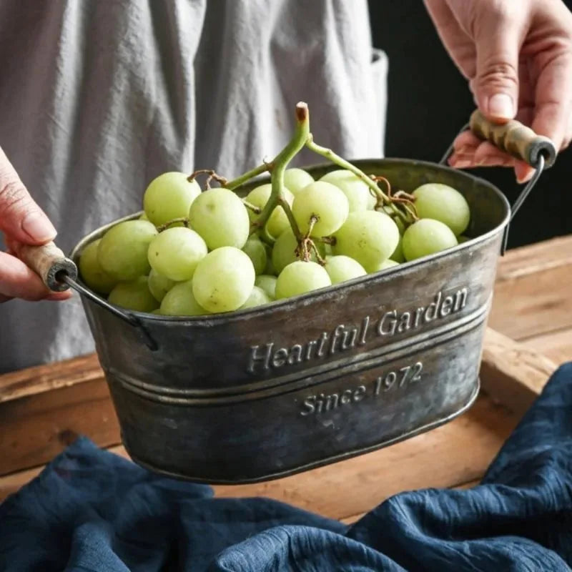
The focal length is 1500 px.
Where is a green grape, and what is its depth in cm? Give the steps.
Position in the image: (367, 238)
Opposite edges: (333, 246), (398, 232)
Span in pixels = √((398 − 333)² + (246 − 232)²) = 66 px
Physical span ≈ 3.0 cm
Distance = focal length × physical span ÷ span in pixels = 1500 × 3.0 ÷ 66 = 68.2 cm
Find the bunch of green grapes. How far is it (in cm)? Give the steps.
Position in the image: (268, 254)
Opposite edges: (79, 266), (468, 214)
Span in pixels = √((468 − 79)² + (266 − 214)²) = 392 px
Physical span ≈ 17.7 cm
Distance = focal length × physical span ÷ span in pixels = 1500 × 17.7 ÷ 392 = 67.7 cm
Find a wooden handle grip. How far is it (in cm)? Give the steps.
Position in the image: (515, 139)
Opposite edges: (470, 120), (555, 158)
Span in pixels = √((555 − 470)² + (158 − 120)²) = 93 px
Physical span ≈ 4.5 cm
Distance = focal length × physical span ÷ span in pixels = 1500 × 4.5 ÷ 93 = 72.6 cm
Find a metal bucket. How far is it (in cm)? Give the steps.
Position in the image: (309, 357)
Opposite edges: (120, 425), (492, 289)
Span in pixels = √((492 − 120)² + (425 − 289)²) = 396 px
Physical span ≈ 17.7 cm
Distance = focal length × physical span ÷ span in pixels = 1500 × 17.7 ÷ 396 = 67.0 cm
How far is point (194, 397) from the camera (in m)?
0.66
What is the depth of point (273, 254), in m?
0.69
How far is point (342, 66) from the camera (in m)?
0.95
